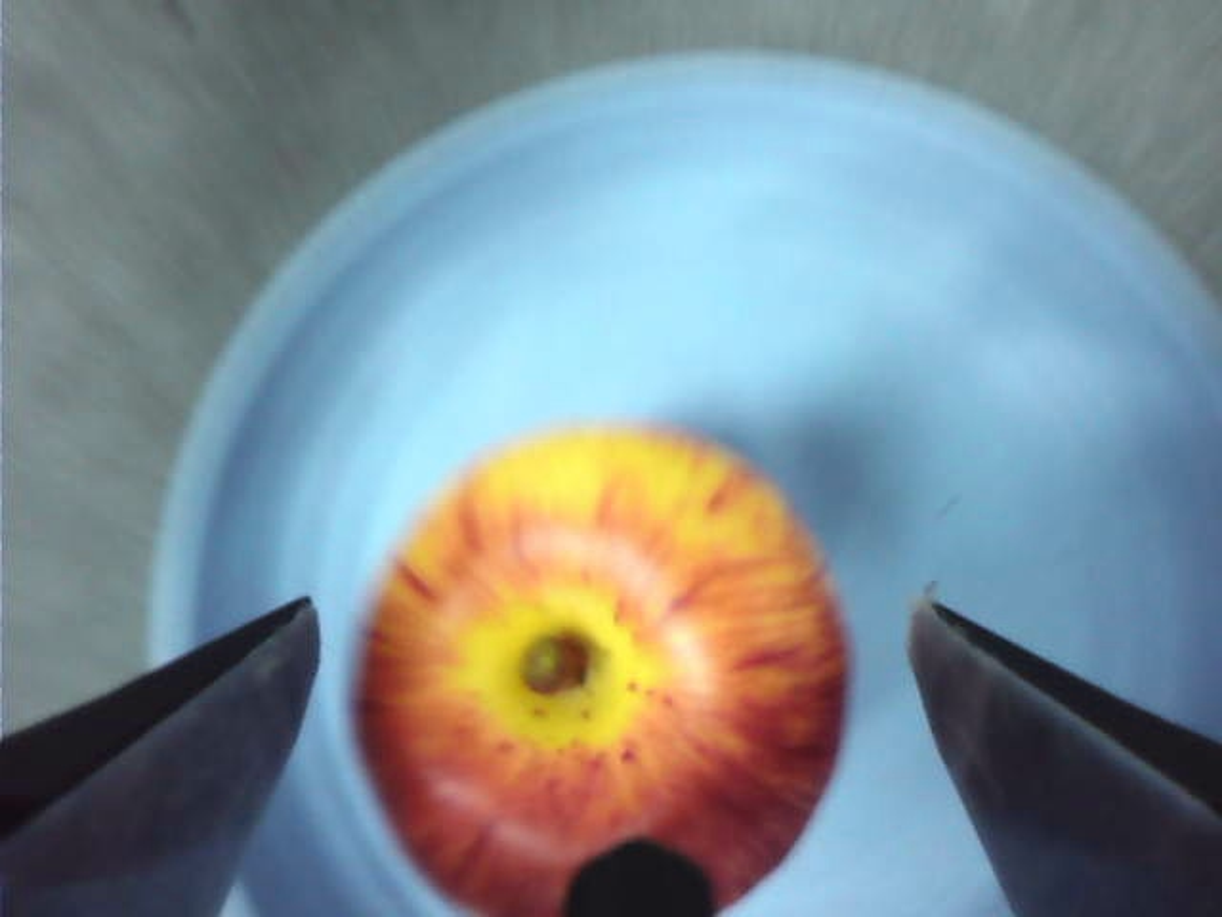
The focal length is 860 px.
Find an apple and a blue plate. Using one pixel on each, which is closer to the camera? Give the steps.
Apple: at (598, 686), depth ~ 11.0 cm
Blue plate: at (839, 270), depth ~ 18.0 cm
Compare the depths: 11.0 < 18.0
Closer: apple
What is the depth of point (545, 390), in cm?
18.2
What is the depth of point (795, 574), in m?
0.109
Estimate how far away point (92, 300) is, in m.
0.186
